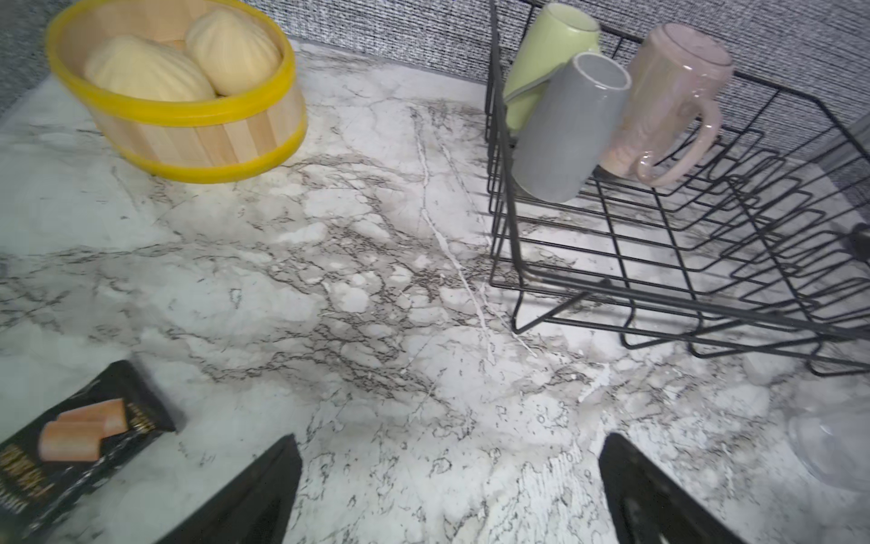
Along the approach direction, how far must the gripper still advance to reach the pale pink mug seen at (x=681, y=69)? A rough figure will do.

approx. 26 cm

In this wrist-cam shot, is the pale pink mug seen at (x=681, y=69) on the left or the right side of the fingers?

right

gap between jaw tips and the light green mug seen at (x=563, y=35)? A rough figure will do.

approx. 33 cm

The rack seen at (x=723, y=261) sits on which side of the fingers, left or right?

right

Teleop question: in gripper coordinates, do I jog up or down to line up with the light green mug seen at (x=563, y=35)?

up

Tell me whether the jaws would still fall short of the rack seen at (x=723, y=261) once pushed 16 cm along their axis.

yes

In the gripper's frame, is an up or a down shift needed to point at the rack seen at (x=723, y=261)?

down

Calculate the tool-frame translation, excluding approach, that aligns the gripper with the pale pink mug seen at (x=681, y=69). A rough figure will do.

21 cm right, then 12 cm up

